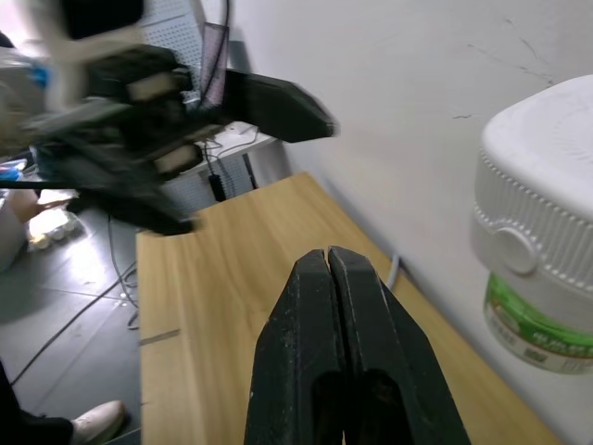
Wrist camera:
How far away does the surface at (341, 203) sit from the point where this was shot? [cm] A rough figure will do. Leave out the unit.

55

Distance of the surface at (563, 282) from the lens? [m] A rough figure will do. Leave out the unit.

0.09

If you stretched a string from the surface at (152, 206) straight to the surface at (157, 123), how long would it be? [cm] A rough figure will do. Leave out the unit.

8

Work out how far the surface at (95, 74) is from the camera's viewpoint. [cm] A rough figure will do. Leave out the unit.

16

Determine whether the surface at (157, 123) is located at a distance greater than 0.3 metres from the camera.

No.

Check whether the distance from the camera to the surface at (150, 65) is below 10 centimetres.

No.

